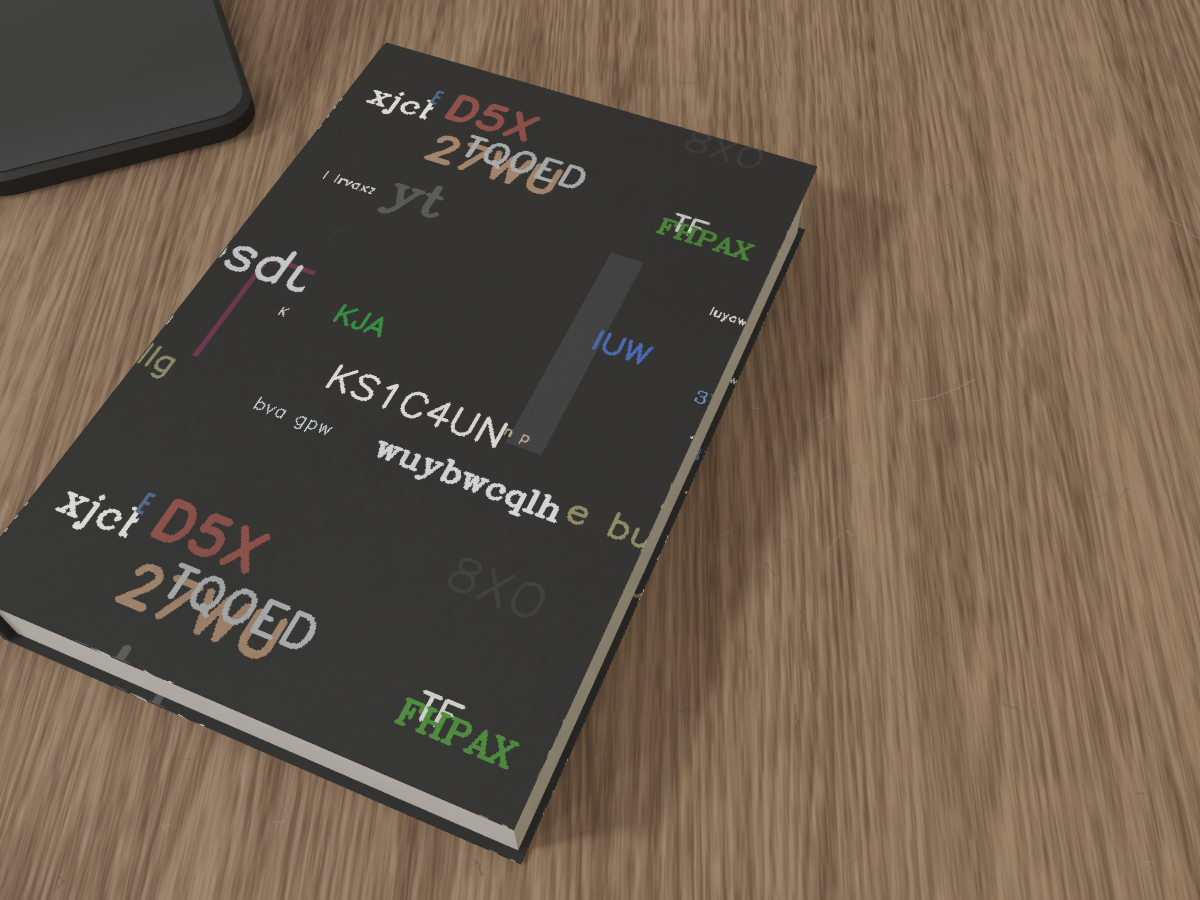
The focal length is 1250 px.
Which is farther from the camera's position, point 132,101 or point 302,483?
point 132,101

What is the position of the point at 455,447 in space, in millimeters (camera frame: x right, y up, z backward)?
(-30, 1, -263)

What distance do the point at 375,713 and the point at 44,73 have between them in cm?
22.5

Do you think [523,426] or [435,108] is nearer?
[523,426]

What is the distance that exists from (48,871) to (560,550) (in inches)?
4.52

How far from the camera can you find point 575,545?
0.25m

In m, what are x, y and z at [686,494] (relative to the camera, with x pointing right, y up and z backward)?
(0.020, -0.010, -0.283)

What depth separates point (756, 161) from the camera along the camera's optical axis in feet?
1.01

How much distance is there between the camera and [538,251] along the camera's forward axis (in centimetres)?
29.2

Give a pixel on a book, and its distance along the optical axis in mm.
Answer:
[416, 440], 264 mm

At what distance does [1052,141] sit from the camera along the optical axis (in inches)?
13.57

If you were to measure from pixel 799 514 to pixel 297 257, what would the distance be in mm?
130

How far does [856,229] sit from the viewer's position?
1.073 feet

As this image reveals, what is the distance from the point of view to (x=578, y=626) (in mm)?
240

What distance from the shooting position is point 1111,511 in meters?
0.28

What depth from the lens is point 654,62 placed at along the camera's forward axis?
36.3 centimetres

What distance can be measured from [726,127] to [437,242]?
3.93 inches

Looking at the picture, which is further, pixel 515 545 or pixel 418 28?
pixel 418 28
